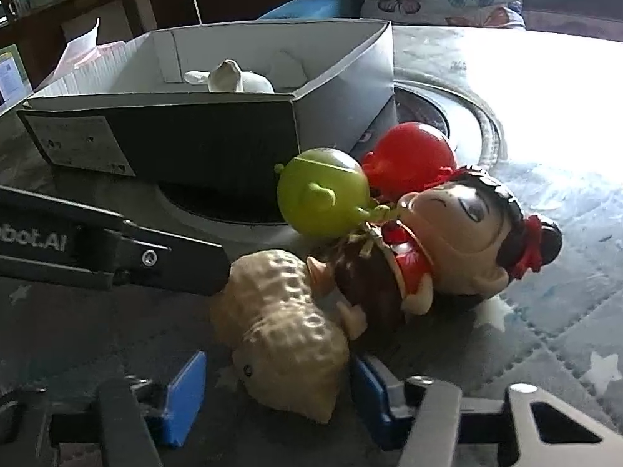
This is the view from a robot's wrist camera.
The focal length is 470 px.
### The gripper is over the peanut toy and must go to the doll. Which way across the image should it move, right or left?
right

### For someone behind the camera facing the same way, is the doll on their left-hand side?
no

### If the photo is rotated 90 degrees clockwise, which ends up farther left: the peanut toy or the doll?
the peanut toy

### Suppose the box at (216, 127) gets nudged to the right in the picture; would it end up more centred?
yes

